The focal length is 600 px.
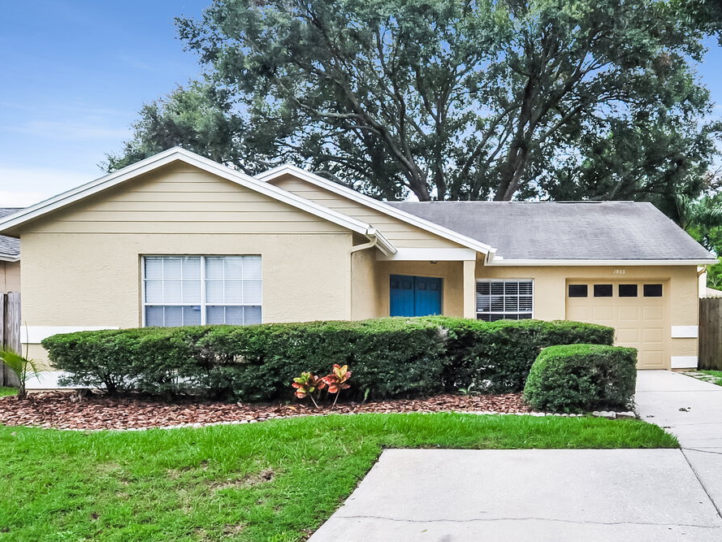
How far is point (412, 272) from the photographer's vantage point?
14.0m

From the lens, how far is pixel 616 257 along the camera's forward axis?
1387 centimetres

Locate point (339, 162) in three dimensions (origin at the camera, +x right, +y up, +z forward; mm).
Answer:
(-1036, 5125, 28394)

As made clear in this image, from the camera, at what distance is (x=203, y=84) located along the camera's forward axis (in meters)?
27.7

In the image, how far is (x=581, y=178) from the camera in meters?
28.3

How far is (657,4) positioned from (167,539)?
25.0 meters

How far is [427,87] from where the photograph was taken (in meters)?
27.8

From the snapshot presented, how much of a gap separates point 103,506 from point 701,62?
28.0m

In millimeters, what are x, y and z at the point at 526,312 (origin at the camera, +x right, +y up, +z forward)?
(3862, -966, 14127)

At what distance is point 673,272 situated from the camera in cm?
1405

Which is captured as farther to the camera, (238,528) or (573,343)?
(573,343)

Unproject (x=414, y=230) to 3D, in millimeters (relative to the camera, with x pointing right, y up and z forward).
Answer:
(1153, 875, 13018)

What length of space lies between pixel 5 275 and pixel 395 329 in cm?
1087

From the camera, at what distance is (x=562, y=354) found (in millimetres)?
7591

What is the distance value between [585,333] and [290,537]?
6.34 m

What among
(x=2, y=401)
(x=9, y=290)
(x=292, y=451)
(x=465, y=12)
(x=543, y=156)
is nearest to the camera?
(x=292, y=451)

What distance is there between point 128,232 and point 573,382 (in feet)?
23.9

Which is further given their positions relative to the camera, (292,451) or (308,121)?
(308,121)

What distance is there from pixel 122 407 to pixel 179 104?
20.2 m

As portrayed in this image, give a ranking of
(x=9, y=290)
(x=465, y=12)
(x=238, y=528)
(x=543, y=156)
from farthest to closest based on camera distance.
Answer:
(x=543, y=156)
(x=465, y=12)
(x=9, y=290)
(x=238, y=528)

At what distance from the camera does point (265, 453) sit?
5613 mm

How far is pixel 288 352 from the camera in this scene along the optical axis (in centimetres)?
828

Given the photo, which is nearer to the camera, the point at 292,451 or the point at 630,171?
the point at 292,451
